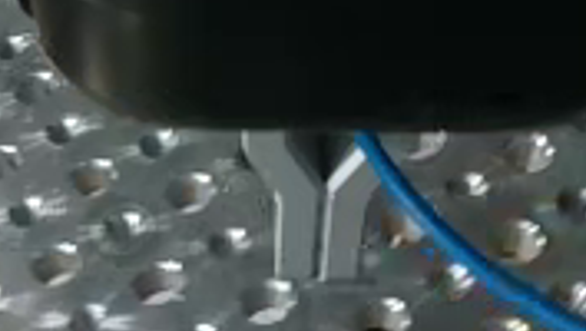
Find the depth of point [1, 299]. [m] 0.18 meters from the camera.
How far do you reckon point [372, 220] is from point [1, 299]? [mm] 68 millimeters
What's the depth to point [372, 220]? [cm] 18 centimeters from the camera.
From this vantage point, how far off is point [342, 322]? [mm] I'd estimate 171 millimeters.
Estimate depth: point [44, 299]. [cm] Depth: 18 centimeters.
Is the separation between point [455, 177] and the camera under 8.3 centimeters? No
